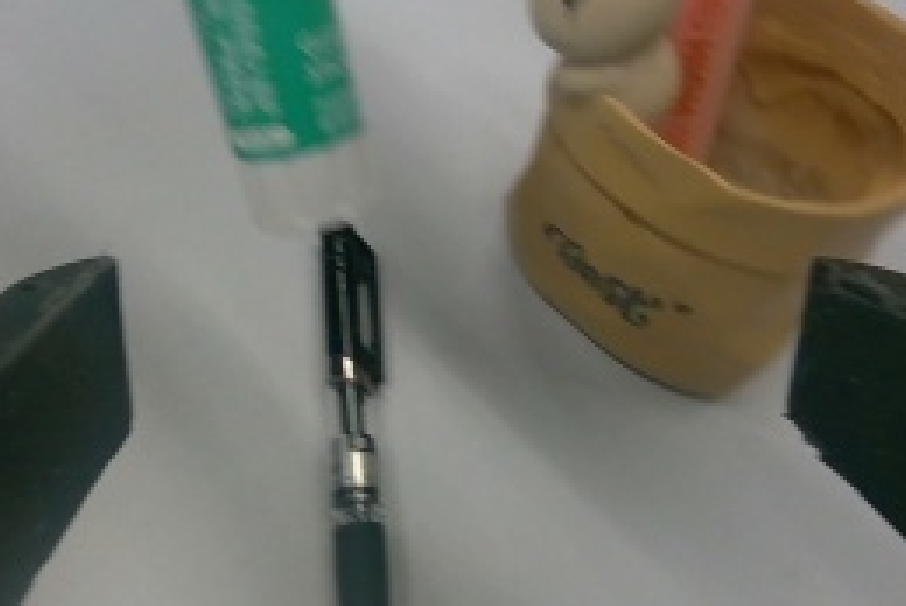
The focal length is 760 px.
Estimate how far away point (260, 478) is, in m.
0.18
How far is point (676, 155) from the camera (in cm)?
13.8
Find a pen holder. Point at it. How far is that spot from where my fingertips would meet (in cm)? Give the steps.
Where the fingertips would meet: at (447, 288), depth ~ 11.2 cm
Pen holder: at (669, 243), depth ~ 15.0 cm
Ahead = object depth - fingertip depth = 15.0 - 11.2 = 3.8 cm
Right of the fingertips ~ 4.7 cm
Down from the fingertips ~ -0.7 cm
Total distance = sqrt(ahead**2 + right**2 + down**2) = sqrt(3.8**2 + 4.7**2 + (-0.7)**2) = 6.1 cm
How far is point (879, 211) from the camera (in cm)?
12.9
